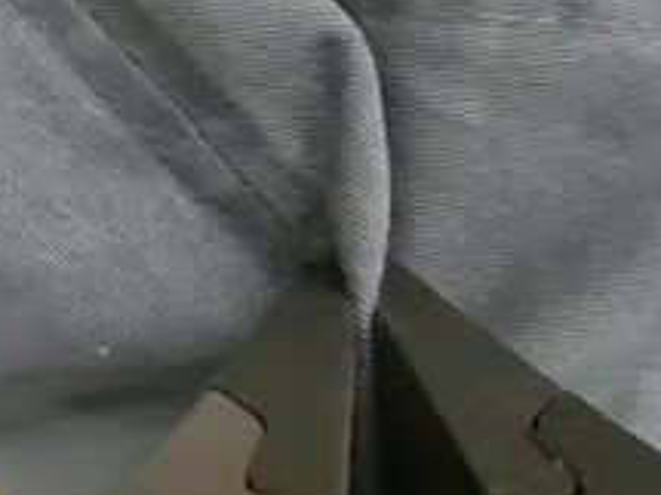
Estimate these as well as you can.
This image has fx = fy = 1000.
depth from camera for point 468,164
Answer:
11.0 cm
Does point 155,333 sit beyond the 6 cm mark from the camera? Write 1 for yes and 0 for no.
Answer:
1
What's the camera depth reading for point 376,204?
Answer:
10.0 cm
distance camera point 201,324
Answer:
10.6 cm
